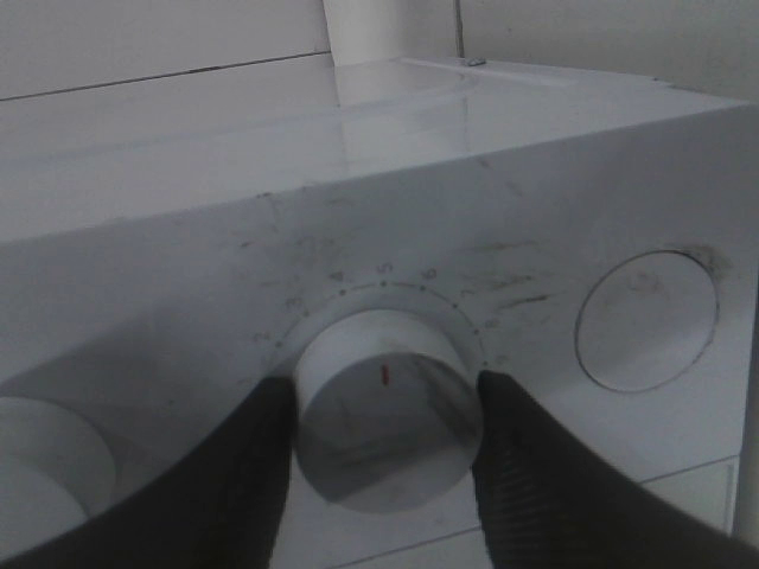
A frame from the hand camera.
In this wrist-cam shot, is the round flat button at (646, 321) on the left or the right side of the fingers? Use a full sentence.
The side of the gripper that the round flat button at (646, 321) is on is the right.

Along the approach axis, how far is the round flat button at (646, 321) ahead of the jaws? Use a full sentence.
The approach-axis offset between the TCP and the round flat button at (646, 321) is 0.7 in.

wrist cam says up or down from the gripper's centerline for the round flat button at (646, 321)? Use a full sentence.
In the wrist camera frame, the gripper points at the round flat button at (646, 321) by going up.

